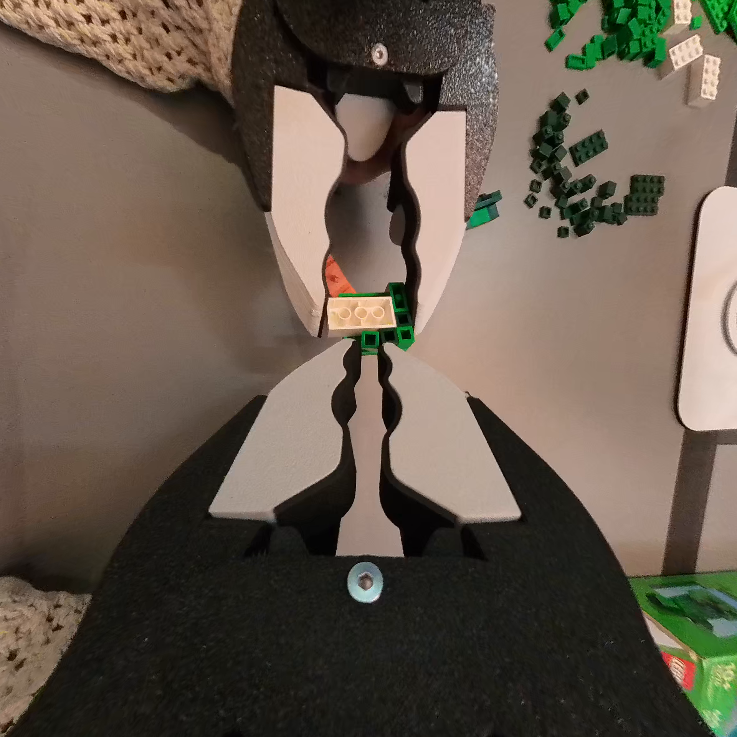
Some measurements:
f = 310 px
[request] Give me the depth of the spot at (57, 137).
[reply] It's 17.6 cm away.
[request] I'd like the distance from the camera to the spot at (100, 325).
[reply] The spot at (100, 325) sits about 18.9 cm away.
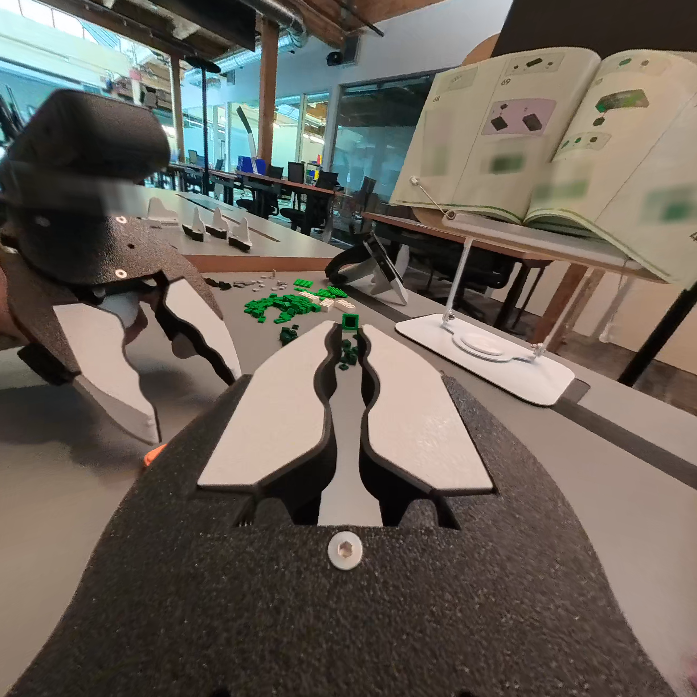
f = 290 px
[request] Give me the depth of the spot at (534, 503).
[reply] It's 6.0 cm away.
[request] I'd like the distance from the camera to the spot at (363, 597).
[reply] The spot at (363, 597) sits about 4.4 cm away.
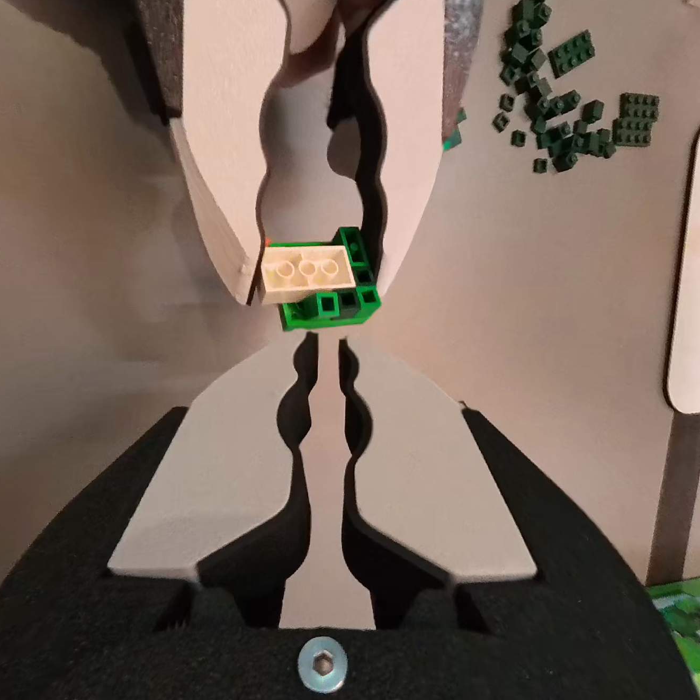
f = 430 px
[request] Give me the depth of the spot at (613, 535).
[reply] It's 34.6 cm away.
[request] I'd like the distance from the camera to the spot at (327, 605).
[reply] The spot at (327, 605) sits about 25.1 cm away.
